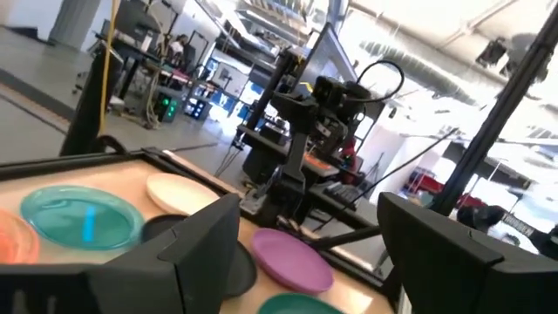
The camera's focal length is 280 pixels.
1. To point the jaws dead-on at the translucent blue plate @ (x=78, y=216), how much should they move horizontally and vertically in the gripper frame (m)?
The gripper should go 0.314 metres to the left and 0.168 metres down.
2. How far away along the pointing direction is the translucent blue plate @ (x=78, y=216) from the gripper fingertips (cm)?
Looks like 26.6 centimetres.
